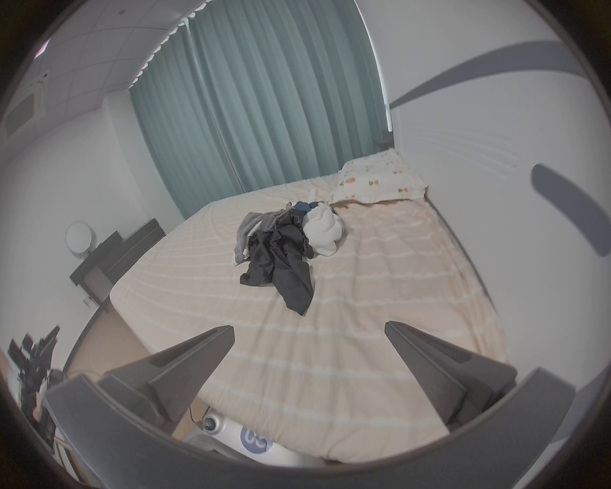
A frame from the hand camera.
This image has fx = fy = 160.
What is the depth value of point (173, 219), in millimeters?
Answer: 2479
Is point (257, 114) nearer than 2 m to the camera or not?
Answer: yes
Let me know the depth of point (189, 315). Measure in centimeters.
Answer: 44.6
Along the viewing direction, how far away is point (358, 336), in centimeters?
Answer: 28.3
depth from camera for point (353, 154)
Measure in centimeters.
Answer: 146.6
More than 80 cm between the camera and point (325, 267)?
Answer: no
